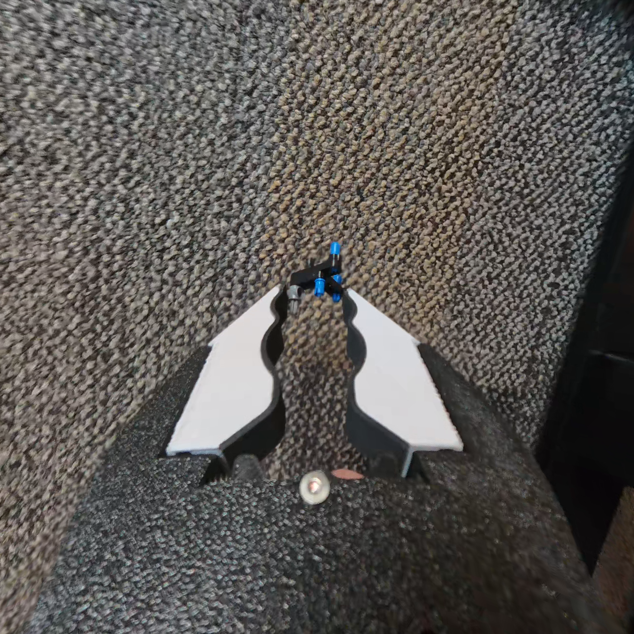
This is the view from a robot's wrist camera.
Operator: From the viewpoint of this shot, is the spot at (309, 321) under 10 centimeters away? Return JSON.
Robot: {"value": false}
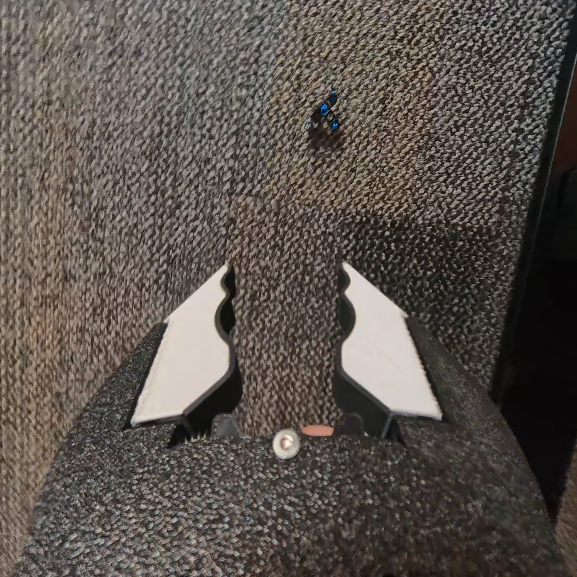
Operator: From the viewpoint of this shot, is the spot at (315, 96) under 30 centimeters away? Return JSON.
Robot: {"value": true}
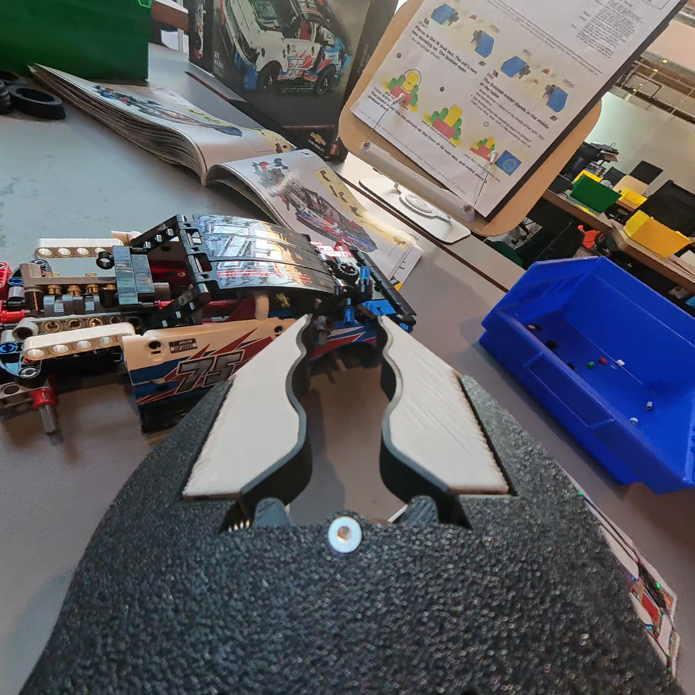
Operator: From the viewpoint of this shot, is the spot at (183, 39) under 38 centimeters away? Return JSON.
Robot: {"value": false}
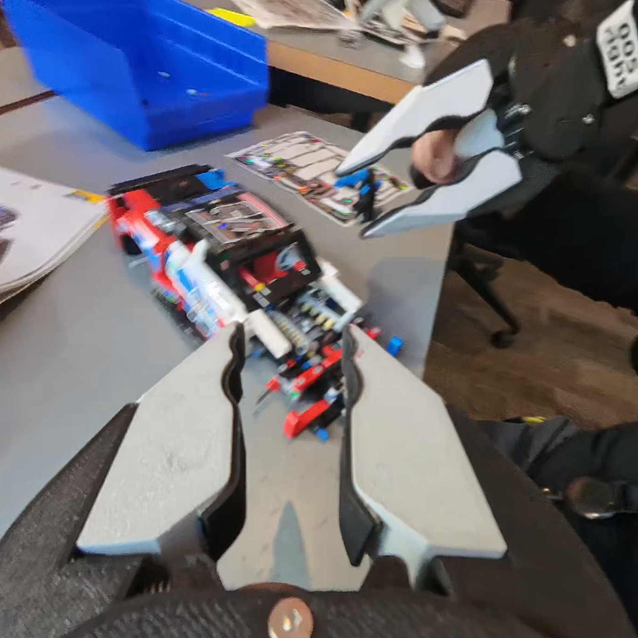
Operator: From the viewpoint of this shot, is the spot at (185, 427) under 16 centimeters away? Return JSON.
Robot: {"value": true}
